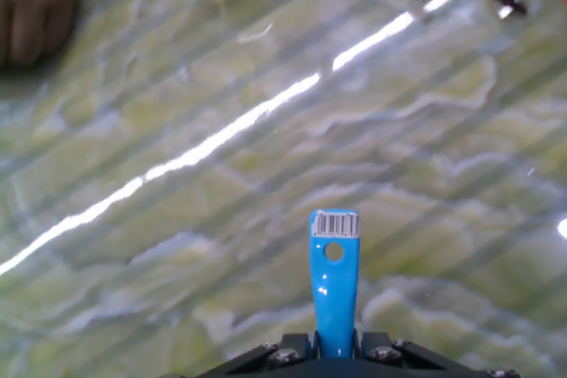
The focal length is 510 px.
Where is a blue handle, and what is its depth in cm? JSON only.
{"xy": [333, 222], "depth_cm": 16.3}
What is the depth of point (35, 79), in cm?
39.1
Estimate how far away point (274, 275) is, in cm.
34.7
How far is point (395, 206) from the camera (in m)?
0.35
